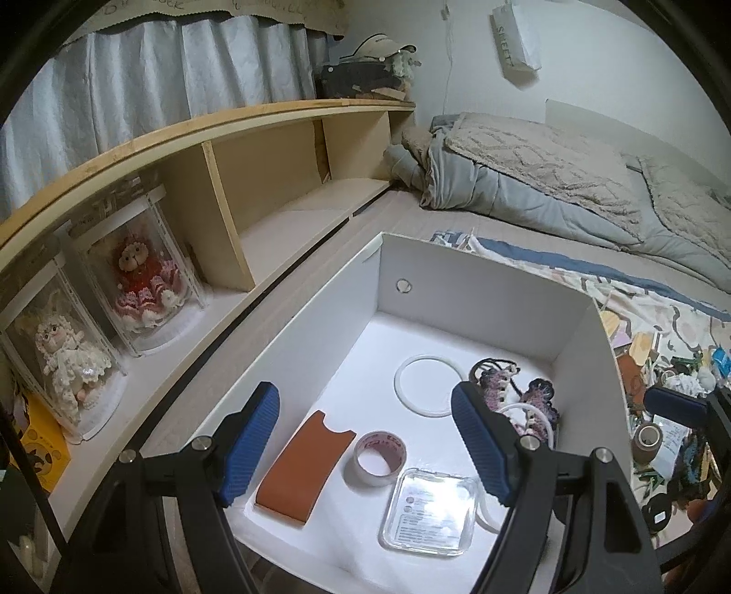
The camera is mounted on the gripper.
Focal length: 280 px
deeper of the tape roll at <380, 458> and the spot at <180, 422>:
the spot at <180, 422>
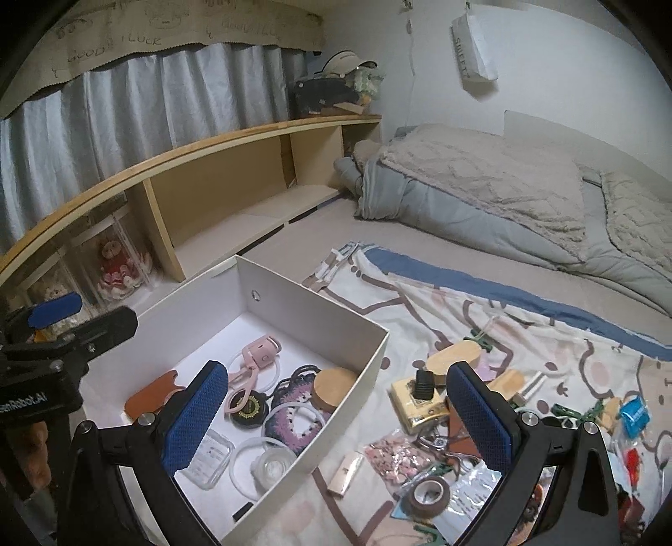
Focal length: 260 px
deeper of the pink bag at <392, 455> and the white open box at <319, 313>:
the white open box
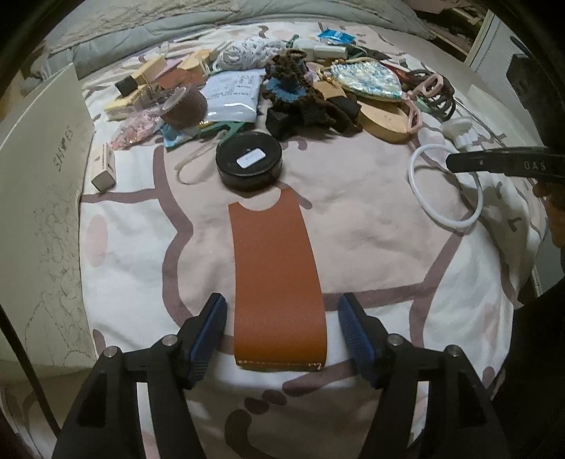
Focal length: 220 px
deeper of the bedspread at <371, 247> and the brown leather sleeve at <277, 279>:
the bedspread
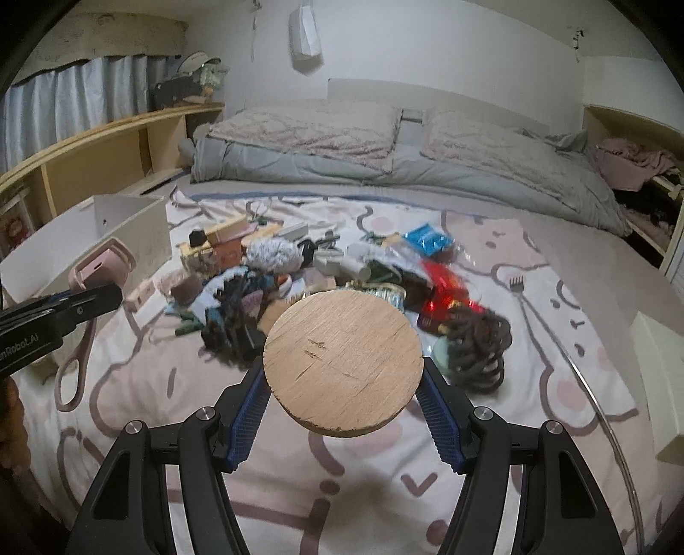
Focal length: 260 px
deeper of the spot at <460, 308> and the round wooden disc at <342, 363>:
the spot at <460, 308>
